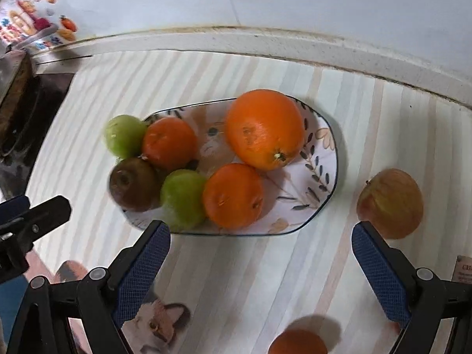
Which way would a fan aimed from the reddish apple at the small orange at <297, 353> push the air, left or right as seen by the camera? left
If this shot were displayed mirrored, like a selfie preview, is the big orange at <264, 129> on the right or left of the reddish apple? right
